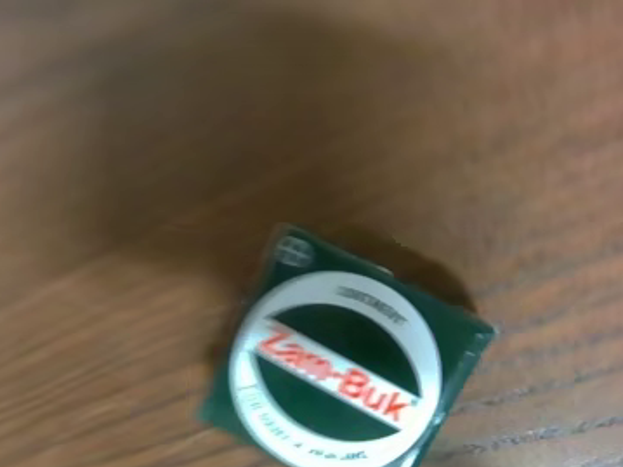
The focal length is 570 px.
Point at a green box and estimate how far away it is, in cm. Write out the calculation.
Position in the image: (342, 372)
Edges: (245, 316), (439, 424)
Size in pixels = sqrt((439 - 245)^2 + (424 - 316)^2) = 222 px
Real size ≈ 5.8 cm
Distance from the camera = focal length * real size / size in pixels = 570 * 5.8 / 222 = 14.9 cm
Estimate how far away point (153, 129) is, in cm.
18.6
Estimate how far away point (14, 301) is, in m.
0.204
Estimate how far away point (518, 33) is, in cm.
15.7
